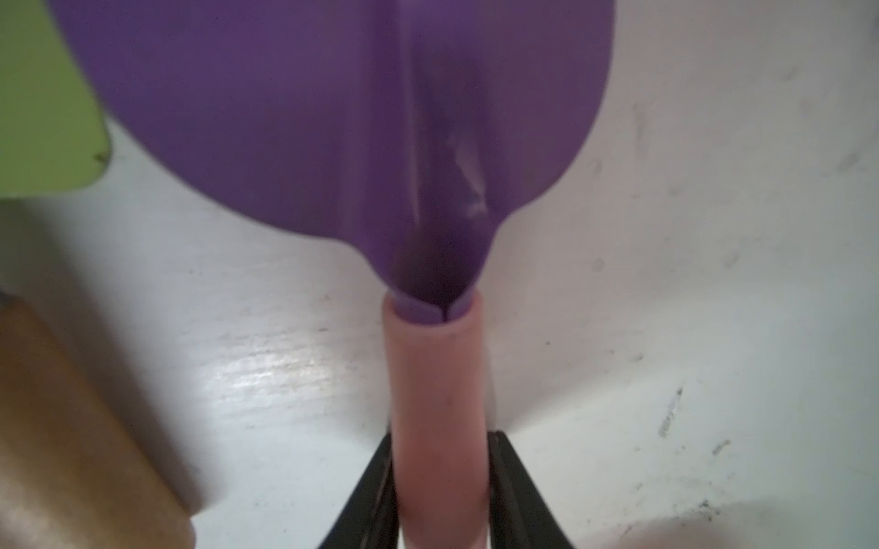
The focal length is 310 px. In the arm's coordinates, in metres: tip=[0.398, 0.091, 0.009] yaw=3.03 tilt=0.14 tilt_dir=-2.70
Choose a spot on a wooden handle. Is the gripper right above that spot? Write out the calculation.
Wooden handle: at (84, 492)
Spot straight below the gripper: (440, 448)
Error right in the picture ≈ -0.075 m
Error up in the picture ≈ 0.021 m (as if seen from straight overhead; perspective puts the point's pixel below the landing spot)
Picture right, in the arm's axes = (cos(yaw), sin(yaw)) = (cos(3.03), sin(3.03)) = (-0.994, 0.111)
Picture up, in the arm's axes = (-sin(yaw), cos(yaw)) = (-0.111, -0.994)
Move = error right × picture right + error up × picture up = -0.075 × (-0.994, 0.111) + 0.021 × (-0.111, -0.994) = (0.072, -0.029) m
Goal = tip + move = (0.398, 0.091) + (0.072, -0.029) = (0.470, 0.062) m
Length of the move = √(0.072² + (-0.029)²) = 0.078 m
Lined up (within 0.02 m)? 0.078 ≥ 0.02, so no
